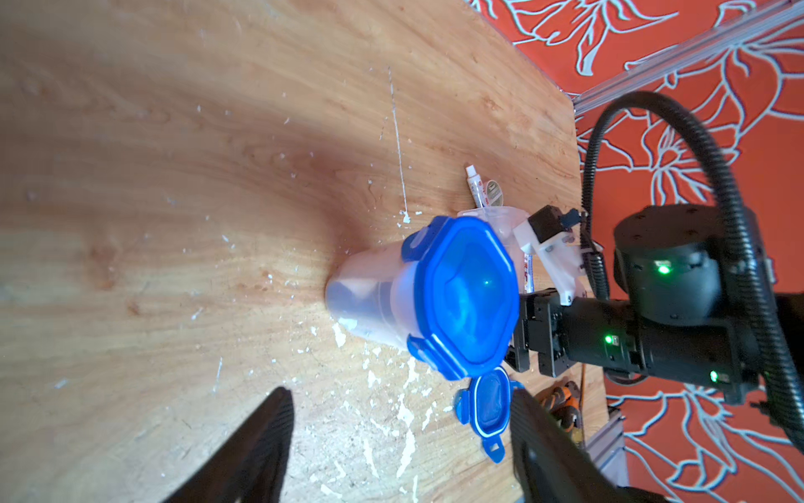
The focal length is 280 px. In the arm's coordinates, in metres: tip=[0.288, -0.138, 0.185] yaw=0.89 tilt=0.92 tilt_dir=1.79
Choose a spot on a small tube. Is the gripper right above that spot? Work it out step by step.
Small tube: at (474, 187)
Where the gripper would land: (273, 348)
Error right in the picture ≈ 0.237 m
Error up in the picture ≈ 0.178 m
Picture right, in the arm's axes = (cos(yaw), sin(yaw)) = (cos(0.89), sin(0.89)) = (0.629, 0.777)
Picture up, in the arm's axes = (-sin(yaw), cos(yaw)) = (-0.777, 0.629)
Move = error right × picture right + error up × picture up = 0.237 × (0.629, 0.777) + 0.178 × (-0.777, 0.629) = (0.011, 0.296) m
New position = tip + move = (0.288, -0.138) + (0.011, 0.296) = (0.299, 0.158) m
Distance to move = √(0.011² + 0.296²) = 0.296 m
Lined up (within 0.02 m)? 0.296 ≥ 0.02, so no
